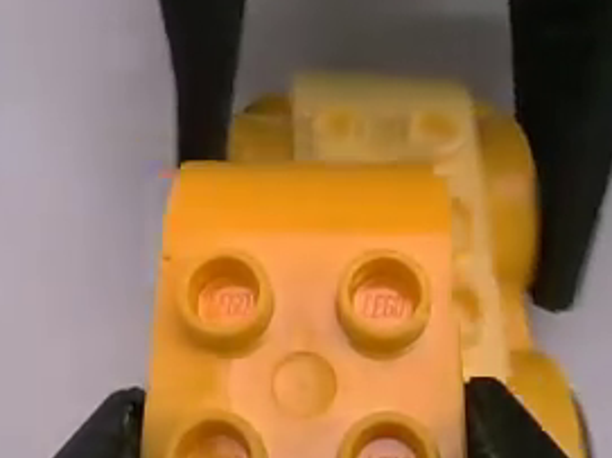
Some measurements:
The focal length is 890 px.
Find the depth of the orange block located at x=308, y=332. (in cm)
about 9.1 centimeters

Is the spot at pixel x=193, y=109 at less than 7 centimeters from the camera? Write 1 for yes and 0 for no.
0

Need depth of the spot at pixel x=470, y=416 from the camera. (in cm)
about 8.8 centimeters

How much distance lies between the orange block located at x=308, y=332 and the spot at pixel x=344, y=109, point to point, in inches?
about 2.8 inches

